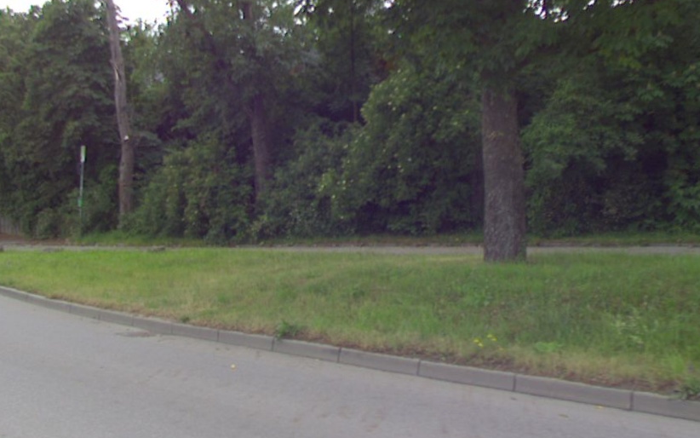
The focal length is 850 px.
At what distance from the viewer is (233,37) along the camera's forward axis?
24.2m

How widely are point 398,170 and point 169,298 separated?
35.1ft

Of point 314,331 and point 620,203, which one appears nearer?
point 314,331

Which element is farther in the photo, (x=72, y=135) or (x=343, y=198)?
(x=72, y=135)

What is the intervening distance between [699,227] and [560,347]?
45.9ft

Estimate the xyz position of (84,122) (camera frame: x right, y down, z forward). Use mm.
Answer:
(-9482, -3341, 29556)

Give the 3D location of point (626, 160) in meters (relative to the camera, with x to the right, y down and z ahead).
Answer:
(6.87, -1.42, 21.95)

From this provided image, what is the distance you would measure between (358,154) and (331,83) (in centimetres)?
966

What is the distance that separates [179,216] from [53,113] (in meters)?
7.73

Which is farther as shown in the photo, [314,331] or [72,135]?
[72,135]

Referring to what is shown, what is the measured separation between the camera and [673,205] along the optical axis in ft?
68.4

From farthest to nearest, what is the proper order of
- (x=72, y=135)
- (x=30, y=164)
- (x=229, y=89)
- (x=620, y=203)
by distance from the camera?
(x=30, y=164)
(x=72, y=135)
(x=229, y=89)
(x=620, y=203)

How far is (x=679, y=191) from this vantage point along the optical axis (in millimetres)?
20547

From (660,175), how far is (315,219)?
9266 mm

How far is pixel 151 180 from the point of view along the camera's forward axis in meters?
29.4

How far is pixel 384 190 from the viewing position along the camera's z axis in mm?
23326

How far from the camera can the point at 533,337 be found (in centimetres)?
822

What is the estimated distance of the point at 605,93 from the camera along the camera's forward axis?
833 inches

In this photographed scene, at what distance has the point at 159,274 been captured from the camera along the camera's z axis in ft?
51.7

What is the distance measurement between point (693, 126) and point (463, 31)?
10.4 meters

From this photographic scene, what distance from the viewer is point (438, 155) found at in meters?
22.3

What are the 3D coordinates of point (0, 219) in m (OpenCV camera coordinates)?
(-16.37, 0.04, 38.56)

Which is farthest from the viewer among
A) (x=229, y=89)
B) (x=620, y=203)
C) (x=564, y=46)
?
(x=229, y=89)
